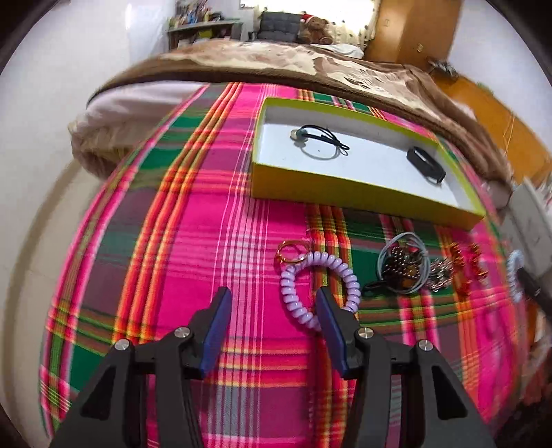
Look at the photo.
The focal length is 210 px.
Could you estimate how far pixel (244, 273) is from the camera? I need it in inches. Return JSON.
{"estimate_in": 5.2}

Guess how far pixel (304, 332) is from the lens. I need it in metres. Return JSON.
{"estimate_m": 0.117}

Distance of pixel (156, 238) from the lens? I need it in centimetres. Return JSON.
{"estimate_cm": 13.7}

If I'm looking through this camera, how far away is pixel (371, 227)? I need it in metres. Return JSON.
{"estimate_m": 0.165}

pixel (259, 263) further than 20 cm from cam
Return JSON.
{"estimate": false}

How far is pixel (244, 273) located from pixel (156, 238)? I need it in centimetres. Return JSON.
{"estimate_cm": 7.0}

